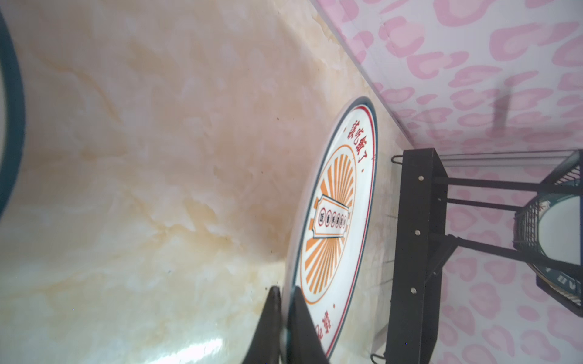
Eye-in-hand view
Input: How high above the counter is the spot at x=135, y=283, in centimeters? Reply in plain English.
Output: Its height is 0.0 centimetres.
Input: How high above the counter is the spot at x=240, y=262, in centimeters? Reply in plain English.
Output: It's 0.0 centimetres up.
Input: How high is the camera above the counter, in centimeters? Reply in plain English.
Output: The camera is at 14.1 centimetres.
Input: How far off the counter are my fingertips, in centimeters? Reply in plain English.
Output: The drop is 7.7 centimetres.
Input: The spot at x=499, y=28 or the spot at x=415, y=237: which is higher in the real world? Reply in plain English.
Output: The spot at x=499, y=28 is higher.
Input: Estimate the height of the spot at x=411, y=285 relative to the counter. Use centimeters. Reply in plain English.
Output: Its height is 5.6 centimetres.
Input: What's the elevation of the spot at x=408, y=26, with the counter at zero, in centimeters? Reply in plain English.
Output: Its height is 6.2 centimetres.
